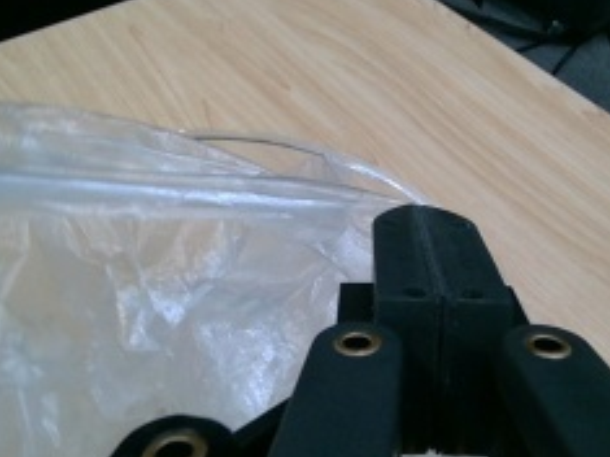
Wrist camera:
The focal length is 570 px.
Prompt: How much distance separates the camera from the spot at (312, 123)? Give it in cm.
Response: 40 cm

Prompt: How much distance separates the camera from the spot at (577, 258)? Give it in cm.
Response: 32 cm

Prompt: How much distance separates the camera from the spot at (380, 81)? Give it in cm.
Response: 43 cm

Prompt: How much distance separates the camera from the spot at (608, 16)? Give it in cm.
Response: 145 cm

Prompt: How much distance separates the camera from the spot at (437, 245)? Give it in cm.
Response: 10 cm

